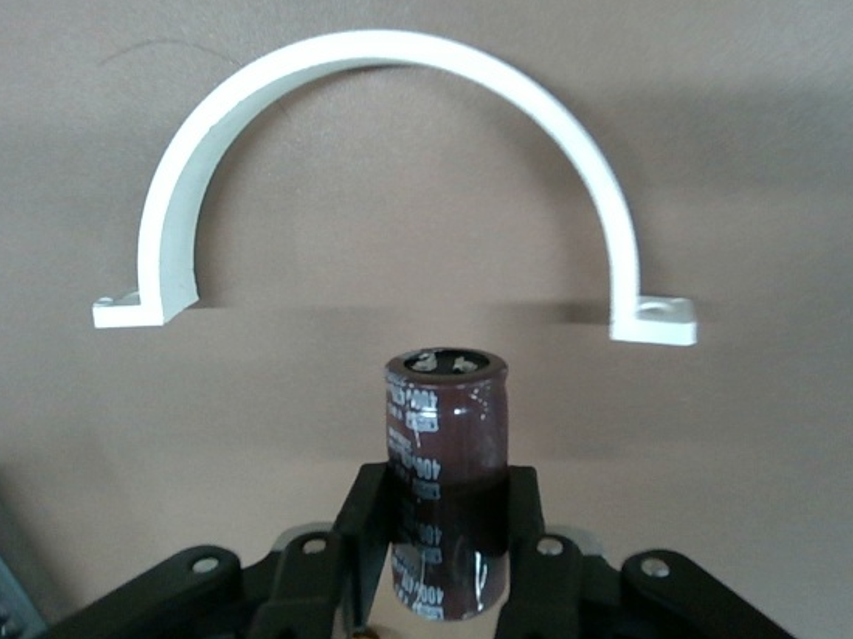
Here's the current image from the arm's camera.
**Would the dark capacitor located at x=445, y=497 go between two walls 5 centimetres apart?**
Yes.

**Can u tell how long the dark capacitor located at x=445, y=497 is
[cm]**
6.5 centimetres.

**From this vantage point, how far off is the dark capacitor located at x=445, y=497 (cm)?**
13.7 centimetres.

